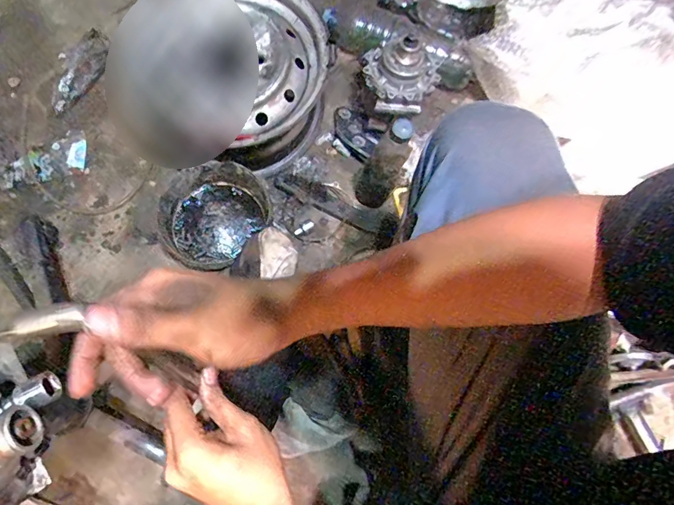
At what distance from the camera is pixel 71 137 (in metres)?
0.78

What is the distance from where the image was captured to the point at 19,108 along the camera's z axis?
790mm

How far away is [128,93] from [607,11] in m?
0.82

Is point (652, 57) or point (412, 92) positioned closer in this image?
point (412, 92)

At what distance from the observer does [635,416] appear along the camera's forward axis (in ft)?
2.47

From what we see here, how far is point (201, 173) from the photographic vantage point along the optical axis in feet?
2.55

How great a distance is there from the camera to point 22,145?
77.5 centimetres

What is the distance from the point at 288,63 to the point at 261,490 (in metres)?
0.65

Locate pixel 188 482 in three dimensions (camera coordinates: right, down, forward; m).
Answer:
(-0.109, 0.169, 0.306)

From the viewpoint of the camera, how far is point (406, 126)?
614 mm

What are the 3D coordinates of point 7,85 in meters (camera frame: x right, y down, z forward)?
(-0.660, -0.335, 0.799)

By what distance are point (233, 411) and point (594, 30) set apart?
32.16 inches

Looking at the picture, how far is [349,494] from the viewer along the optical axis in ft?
2.29

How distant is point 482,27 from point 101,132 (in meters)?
0.75

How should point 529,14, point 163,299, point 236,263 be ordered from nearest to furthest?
1. point 163,299
2. point 236,263
3. point 529,14

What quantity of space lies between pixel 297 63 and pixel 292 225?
28.5 cm

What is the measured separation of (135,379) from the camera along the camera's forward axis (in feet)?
0.84

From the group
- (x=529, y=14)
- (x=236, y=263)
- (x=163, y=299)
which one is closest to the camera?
(x=163, y=299)

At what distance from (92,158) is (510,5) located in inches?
31.21

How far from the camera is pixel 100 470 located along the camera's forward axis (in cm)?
67.6

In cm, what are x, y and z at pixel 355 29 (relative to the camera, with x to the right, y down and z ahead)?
(3.5, -46.3, 89.8)

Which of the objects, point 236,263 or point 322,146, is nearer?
point 236,263
